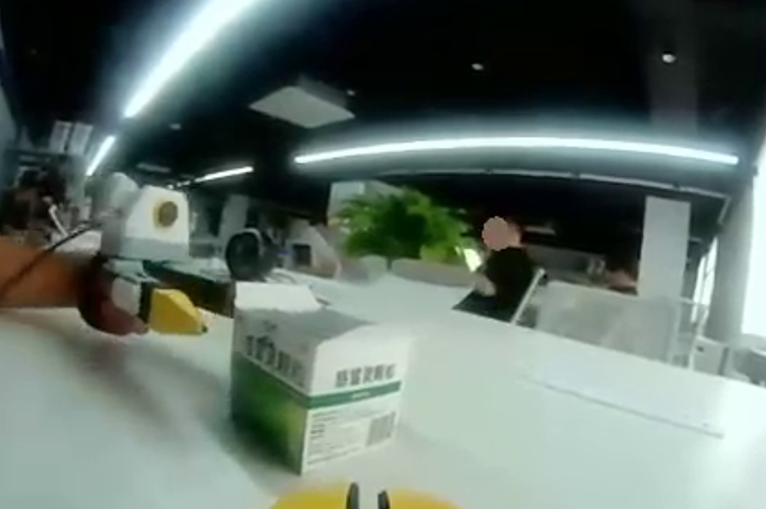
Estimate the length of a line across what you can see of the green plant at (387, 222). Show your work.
Real size: about 31.7 cm
Edges: (341, 220), (467, 228)
Size in the image = sqrt((467 - 341)^2 + (228 - 220)^2) = 126 px
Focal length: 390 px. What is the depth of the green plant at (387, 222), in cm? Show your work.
Distance = focal length * real size / size in the image = 390 * 31.7 / 126 = 98.1 cm
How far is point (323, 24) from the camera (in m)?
2.435
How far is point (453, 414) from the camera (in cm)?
31.5
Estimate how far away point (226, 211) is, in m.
4.836
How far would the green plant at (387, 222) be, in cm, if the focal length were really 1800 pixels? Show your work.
Distance = focal length * real size / size in the image = 1800 * 31.7 / 126 = 452.9 cm
